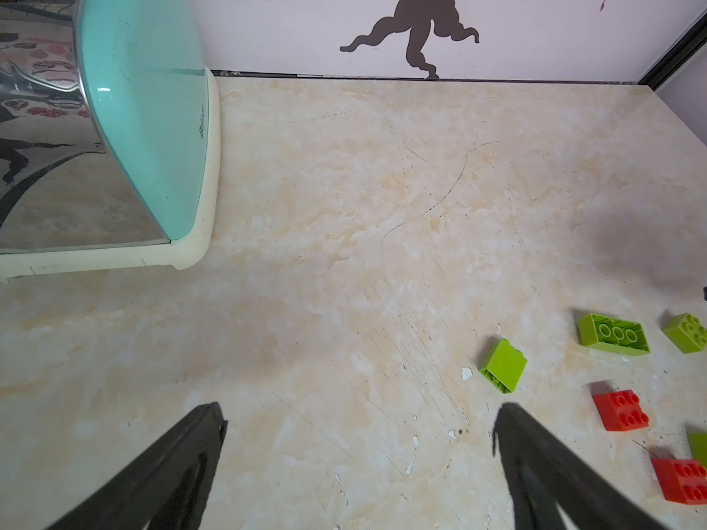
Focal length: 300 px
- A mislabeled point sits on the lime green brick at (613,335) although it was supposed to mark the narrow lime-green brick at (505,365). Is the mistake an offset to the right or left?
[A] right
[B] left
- [A]
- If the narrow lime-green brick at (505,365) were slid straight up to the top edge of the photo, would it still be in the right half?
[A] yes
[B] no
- [A]
